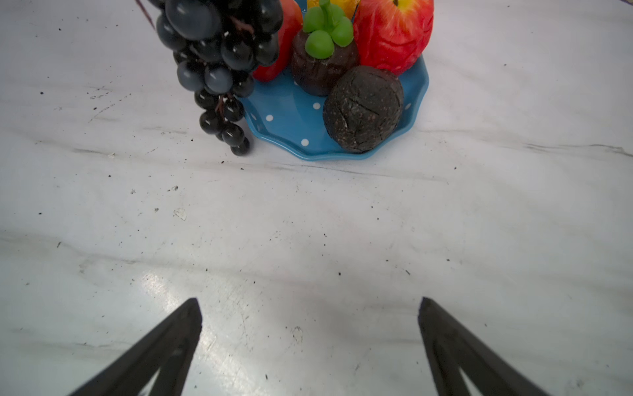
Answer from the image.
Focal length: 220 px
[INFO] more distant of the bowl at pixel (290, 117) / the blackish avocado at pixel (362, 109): the bowl
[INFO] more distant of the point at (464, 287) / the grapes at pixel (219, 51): the point at (464, 287)
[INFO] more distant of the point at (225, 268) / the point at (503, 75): the point at (503, 75)
